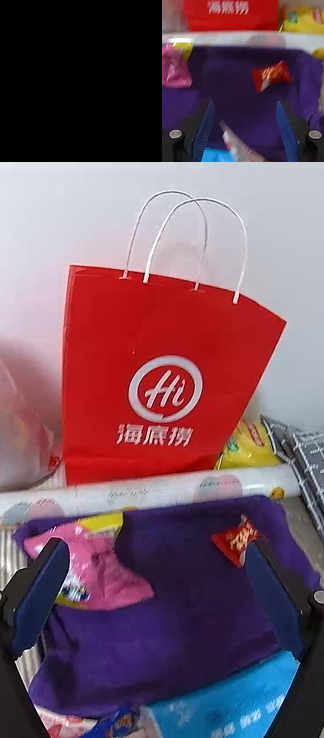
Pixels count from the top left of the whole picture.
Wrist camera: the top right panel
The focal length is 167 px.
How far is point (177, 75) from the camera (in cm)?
28.9
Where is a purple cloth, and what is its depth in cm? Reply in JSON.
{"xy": [242, 71], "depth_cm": 32.7}
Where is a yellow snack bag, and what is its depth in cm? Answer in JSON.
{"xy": [307, 22], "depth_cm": 37.4}
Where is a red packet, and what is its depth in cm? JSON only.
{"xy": [272, 76], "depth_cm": 28.5}
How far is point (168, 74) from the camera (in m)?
0.29
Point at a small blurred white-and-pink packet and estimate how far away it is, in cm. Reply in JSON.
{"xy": [245, 155], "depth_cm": 14.0}
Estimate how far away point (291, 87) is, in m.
0.29
